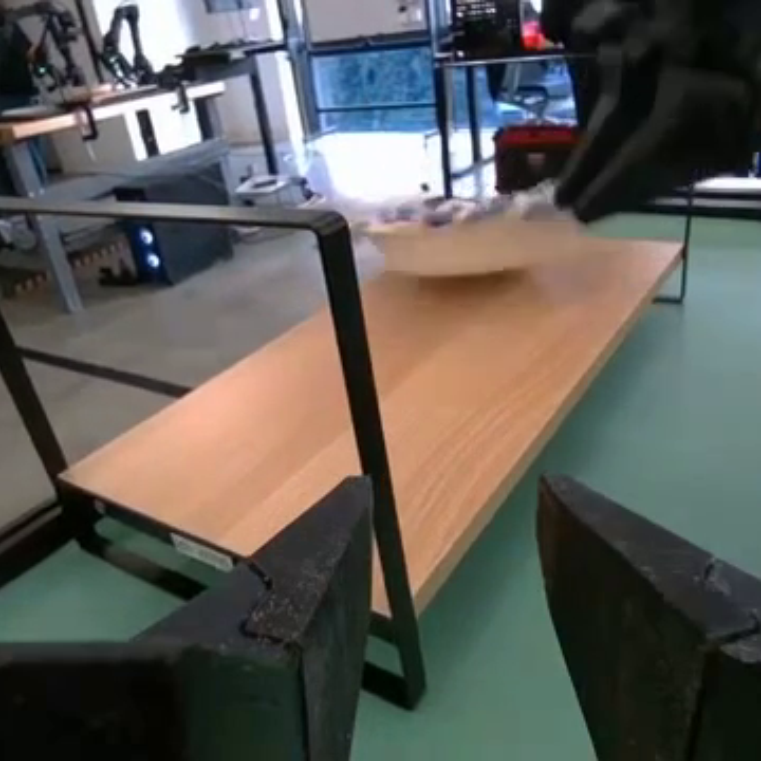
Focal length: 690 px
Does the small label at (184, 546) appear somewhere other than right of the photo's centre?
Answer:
Yes
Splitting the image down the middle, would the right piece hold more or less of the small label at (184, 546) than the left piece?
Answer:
Less
